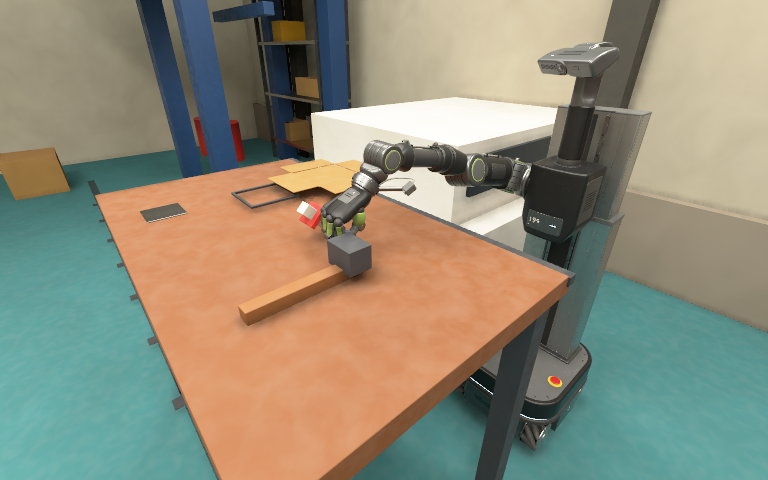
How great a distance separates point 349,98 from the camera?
384.7 centimetres

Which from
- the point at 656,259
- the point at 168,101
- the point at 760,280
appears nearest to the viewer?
the point at 760,280

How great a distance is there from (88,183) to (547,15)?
4608 mm

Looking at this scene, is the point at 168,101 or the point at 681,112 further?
the point at 168,101

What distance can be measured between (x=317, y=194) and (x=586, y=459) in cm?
132.3

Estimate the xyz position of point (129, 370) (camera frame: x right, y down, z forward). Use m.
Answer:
(-1.153, 0.591, 1.617)

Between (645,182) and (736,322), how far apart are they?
0.882m

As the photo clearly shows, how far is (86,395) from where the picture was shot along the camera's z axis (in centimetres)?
149.8

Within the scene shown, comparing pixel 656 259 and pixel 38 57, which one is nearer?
pixel 656 259

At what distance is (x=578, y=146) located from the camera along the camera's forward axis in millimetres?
970

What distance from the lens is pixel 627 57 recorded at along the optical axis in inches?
74.90

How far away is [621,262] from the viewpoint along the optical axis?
2283 mm

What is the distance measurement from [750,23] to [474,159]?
1787 mm

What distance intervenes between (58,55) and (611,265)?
19.756 feet

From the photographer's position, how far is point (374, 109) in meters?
2.259

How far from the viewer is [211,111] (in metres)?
2.811

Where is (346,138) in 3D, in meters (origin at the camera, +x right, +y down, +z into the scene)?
(-0.202, -0.548, 1.925)

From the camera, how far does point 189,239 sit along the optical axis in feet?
2.852

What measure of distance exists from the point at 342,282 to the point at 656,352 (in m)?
1.792

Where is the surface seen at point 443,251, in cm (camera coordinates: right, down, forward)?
(13.7, 2.6, 82.2)

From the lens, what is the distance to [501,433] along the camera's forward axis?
950 mm

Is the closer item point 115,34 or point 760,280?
point 760,280

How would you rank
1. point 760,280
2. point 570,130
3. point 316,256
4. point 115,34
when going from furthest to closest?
point 115,34
point 760,280
point 570,130
point 316,256
